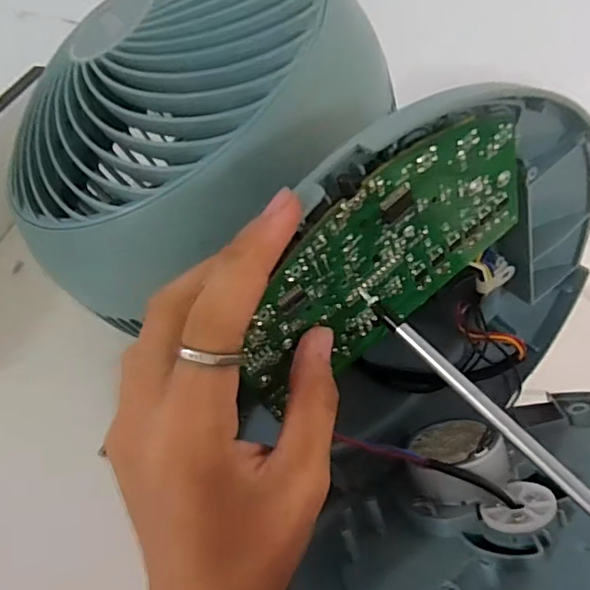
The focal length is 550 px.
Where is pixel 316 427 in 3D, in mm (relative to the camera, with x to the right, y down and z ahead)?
(8, 51, 204)

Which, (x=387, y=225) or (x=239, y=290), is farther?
(x=387, y=225)

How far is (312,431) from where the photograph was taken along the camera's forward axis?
20.3cm

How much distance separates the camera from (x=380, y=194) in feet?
0.68

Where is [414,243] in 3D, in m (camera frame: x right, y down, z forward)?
(0.049, -0.019, 0.235)

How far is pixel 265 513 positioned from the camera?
0.18 metres

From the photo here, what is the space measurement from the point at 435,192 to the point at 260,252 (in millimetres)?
88

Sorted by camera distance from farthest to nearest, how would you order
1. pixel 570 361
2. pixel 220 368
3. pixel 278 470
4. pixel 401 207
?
1. pixel 570 361
2. pixel 401 207
3. pixel 278 470
4. pixel 220 368

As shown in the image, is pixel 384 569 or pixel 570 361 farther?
pixel 570 361

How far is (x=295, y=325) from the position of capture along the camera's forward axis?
21.9 centimetres

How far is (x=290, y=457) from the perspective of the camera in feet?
0.64

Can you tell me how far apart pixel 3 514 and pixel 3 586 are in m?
0.06

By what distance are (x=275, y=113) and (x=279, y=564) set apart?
20.9 cm

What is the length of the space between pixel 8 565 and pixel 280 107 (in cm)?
44.0

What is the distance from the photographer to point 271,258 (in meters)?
0.17

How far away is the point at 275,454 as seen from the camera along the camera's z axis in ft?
0.64

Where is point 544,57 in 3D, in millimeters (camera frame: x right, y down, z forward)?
(397, -368, 979)

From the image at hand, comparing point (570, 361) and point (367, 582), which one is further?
point (570, 361)

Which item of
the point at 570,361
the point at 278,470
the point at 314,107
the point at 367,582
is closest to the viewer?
the point at 278,470

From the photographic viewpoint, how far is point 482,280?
0.980 feet

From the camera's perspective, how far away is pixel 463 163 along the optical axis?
0.23 m

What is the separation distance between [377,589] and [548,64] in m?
0.96
